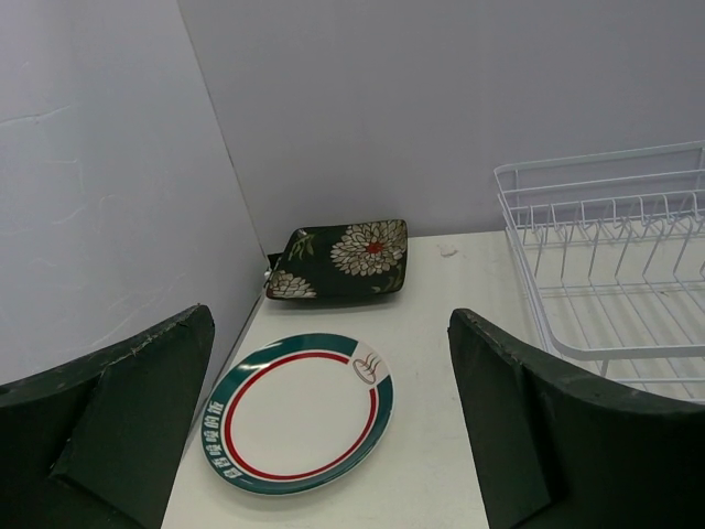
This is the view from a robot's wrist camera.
What depth does the camera see the spot at pixel x=127, y=229 at? Roughly is fine.
Answer:
437 millimeters.
Which one is less deep in the scene, the spot at pixel x=300, y=310 or the spot at pixel x=423, y=213?
Answer:
The spot at pixel x=300, y=310.
I'm trying to figure out if the spot at pixel x=137, y=445 or the spot at pixel x=126, y=277 is closer to the camera. Which?
Answer:
The spot at pixel x=137, y=445.
how far apart the spot at pixel x=423, y=213 and the spot at pixel x=218, y=343
Roughly is fine.
Answer:
369 millimeters.
The spot at pixel x=386, y=85 is how far from the spot at pixel x=137, y=445? Roughly is fine.
Answer:
584 millimeters.
From the camera, how far is the spot at pixel x=218, y=343? Roughly is fine.
Answer:
588 millimeters.
Is distance camera to the spot at pixel x=386, y=85 smaller than 500 millimeters?
Answer:
No.
